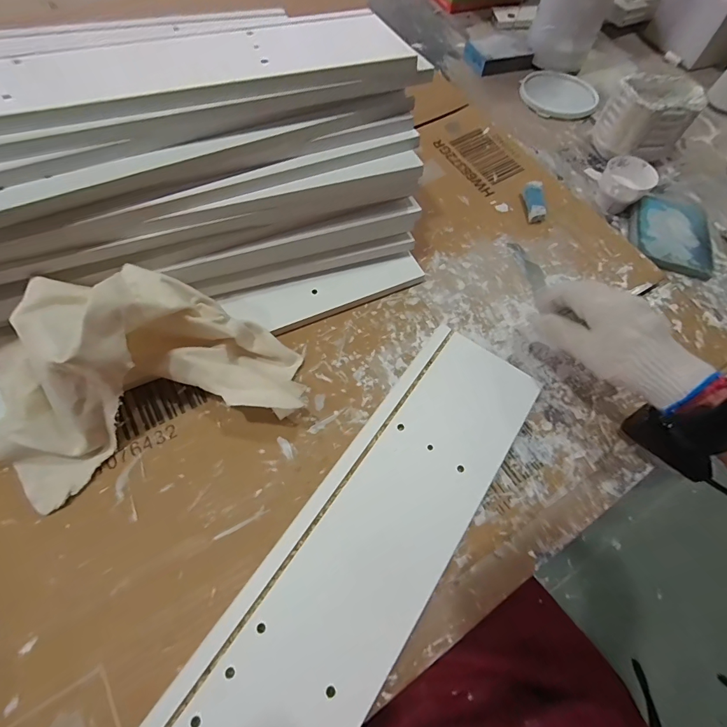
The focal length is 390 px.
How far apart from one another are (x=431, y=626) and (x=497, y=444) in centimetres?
15.9

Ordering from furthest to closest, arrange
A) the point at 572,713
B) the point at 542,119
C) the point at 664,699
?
the point at 664,699 > the point at 542,119 > the point at 572,713

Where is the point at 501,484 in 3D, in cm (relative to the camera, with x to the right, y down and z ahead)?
(12.5, 11.0, 35.6)

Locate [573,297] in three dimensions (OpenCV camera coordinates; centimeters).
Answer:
(18.9, -5.9, 35.4)

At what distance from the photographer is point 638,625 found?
103.5cm

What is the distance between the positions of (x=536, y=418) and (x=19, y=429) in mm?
457

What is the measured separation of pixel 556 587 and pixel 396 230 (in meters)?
1.059

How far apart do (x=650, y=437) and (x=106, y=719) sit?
473mm

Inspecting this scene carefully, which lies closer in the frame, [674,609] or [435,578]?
[435,578]

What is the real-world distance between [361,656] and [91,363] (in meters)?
0.291

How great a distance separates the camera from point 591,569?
43.90 inches

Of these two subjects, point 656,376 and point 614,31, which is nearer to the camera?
point 656,376

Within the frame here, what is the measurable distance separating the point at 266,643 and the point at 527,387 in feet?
1.030

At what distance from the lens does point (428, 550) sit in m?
0.326

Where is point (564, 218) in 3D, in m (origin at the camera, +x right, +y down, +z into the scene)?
(0.265, -0.191, 0.517)

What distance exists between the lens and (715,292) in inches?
19.12

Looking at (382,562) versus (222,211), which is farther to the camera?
(222,211)

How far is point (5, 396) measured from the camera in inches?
13.63

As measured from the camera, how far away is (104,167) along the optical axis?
0.309 metres

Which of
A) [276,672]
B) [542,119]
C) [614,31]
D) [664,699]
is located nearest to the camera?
[276,672]

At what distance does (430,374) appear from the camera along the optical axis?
0.391m

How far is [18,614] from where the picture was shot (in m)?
0.292

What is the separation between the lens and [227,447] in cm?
35.8
